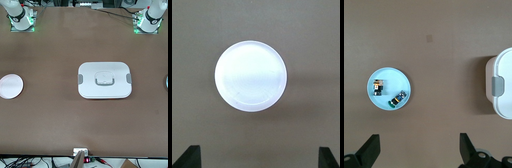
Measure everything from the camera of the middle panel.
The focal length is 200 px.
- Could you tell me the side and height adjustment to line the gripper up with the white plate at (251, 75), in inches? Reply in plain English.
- 1.9 inches to the left and 0.9 inches up, then it's aligned.
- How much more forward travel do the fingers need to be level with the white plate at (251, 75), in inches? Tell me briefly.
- 14.9 inches or so.
